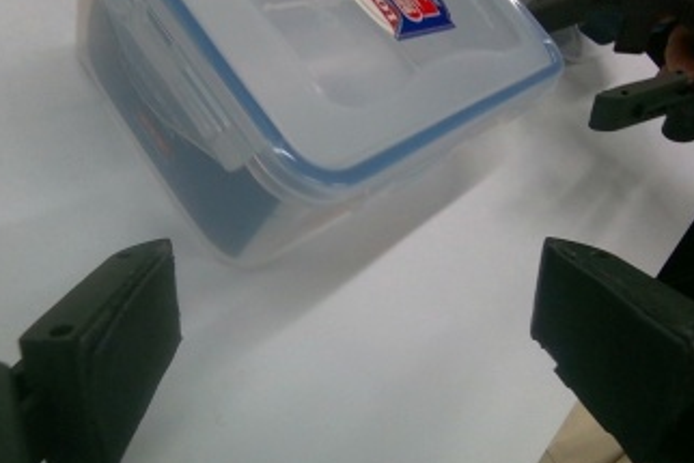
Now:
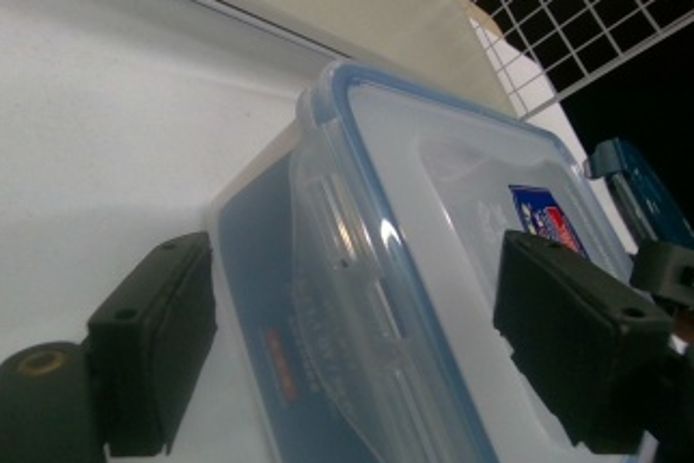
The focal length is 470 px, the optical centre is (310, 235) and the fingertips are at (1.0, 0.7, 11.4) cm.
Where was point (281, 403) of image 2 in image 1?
[164, 161]
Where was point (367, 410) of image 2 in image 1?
[188, 120]
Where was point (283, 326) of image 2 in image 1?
[142, 105]
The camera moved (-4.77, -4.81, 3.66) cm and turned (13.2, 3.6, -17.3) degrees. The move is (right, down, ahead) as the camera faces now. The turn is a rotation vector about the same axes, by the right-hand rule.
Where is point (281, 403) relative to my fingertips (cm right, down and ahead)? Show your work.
In image 1: (164, 161)
Lens distortion: small
Without the rotation = (164, 161) rotated by (-13.2, -3.6, 17.3) degrees = (147, 223)
Disparity in y = 223 - 403 = -180 px
Pixels from centre = 223 - 235 = -12 px
Depth = (focal length * move down - pixels from centre * move ahead) / disparity = (470 * (-4.81) - (-12) * 3.66) / (-180) = (-2260.7 - (-43.92)) / (-180) = -2216.78 / (-180) = 12.3 cm
Right of the camera = (x - centre x) * depth / focal length = (281 - 310) * 12.3 / 470 = -0.8 cm
Down from the camera = (y - centre y) * depth / focal length = (403 - 235) * 12.3 / 470 = 4.4 cm
From the fingertips = (right, down, depth) - fingertips = (-0.8, 4.4, 12.3) - (1.0, 0.7, 11.4) = (-1.8, 3.7, 0.9) cm
Between the fingers? no
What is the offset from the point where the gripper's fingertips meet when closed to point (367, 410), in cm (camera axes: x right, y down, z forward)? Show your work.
In image 1: (188, 120)
Lens distortion: small
Without the rotation = (188, 120) rotated by (-13.2, -3.6, 17.3) degrees = (185, 194)
Disparity in y = 194 - 410 = -216 px
Pixels from centre = 194 - 235 = -41 px
Depth = (focal length * move down - pixels from centre * move ahead) / disparity = (470 * (-4.81) - (-41) * 3.66) / (-216) = (-2260.7 - (-150.06)) / (-216) = -2110.64 / (-216) = 9.8 cm
Right of the camera = (x - centre x) * depth / focal length = (367 - 310) * 9.8 / 470 = 1.2 cm
Down from the camera = (y - centre y) * depth / focal length = (410 - 235) * 9.8 / 470 = 3.6 cm
From the fingertips = (right, down, depth) - fingertips = (1.2, 3.6, 9.8) - (1.0, 0.7, 11.4) = (0.2, 2.9, -1.6) cm
Between the fingers? no
